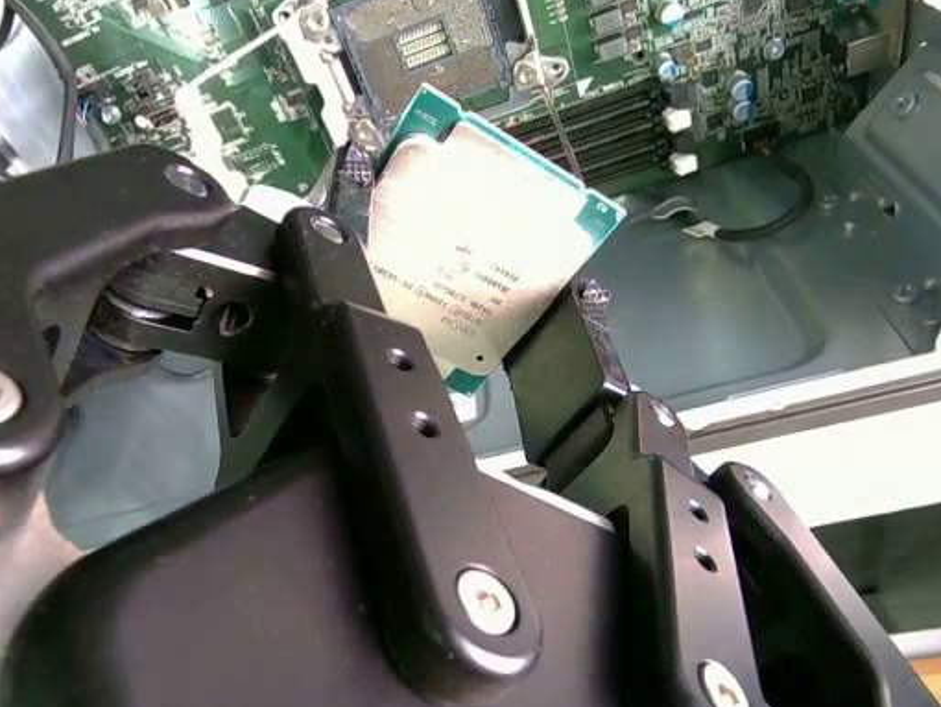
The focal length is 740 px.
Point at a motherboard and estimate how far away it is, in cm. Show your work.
Pixel: (639, 74)
Opposite edges: (80, 79), (853, 79)
Span in pixels = 853 - 80 = 773 px
Real span ≈ 31.4 cm
Distance from the camera = focal length · real span / span in pixels = 740 · 31.4 / 773 = 30.1 cm
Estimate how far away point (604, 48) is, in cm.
28.2
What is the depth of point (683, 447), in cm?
12.1
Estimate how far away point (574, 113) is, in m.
0.30
